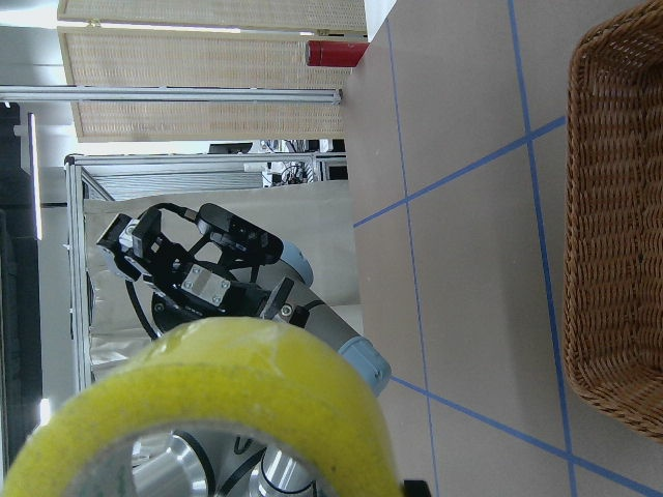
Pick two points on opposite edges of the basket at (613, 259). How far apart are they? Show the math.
Real size ≈ 34.1 cm
Edges: (613, 20), (613, 416)
Apparent size = 416 - 20 = 396 px
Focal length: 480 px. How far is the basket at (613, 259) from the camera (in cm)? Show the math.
Depth = focal length * real size / apparent size = 480 * 34.1 / 396 = 41.3 cm
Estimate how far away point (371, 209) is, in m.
1.228
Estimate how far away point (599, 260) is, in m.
0.459
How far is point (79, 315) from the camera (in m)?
1.470
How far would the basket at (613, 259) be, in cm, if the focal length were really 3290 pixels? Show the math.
Depth = focal length * real size / apparent size = 3290 * 34.1 / 396 = 283.3 cm
